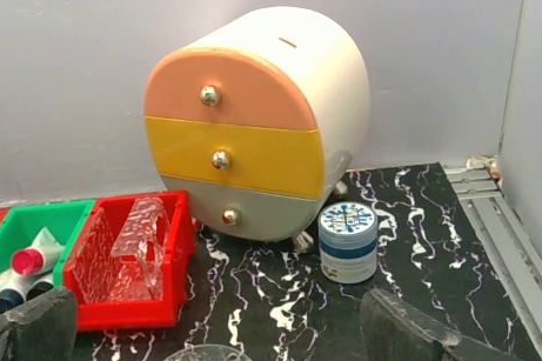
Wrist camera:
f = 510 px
Determine the left-right offset of the blue-lidded jar at (346, 222) from the fingertips. Measure in inches. Use signs: + is right. -> 4.9
How far is the blue-lidded jar at (346, 222) beyond where the jaws currently end, along the gripper axis in inches? -> 11.2
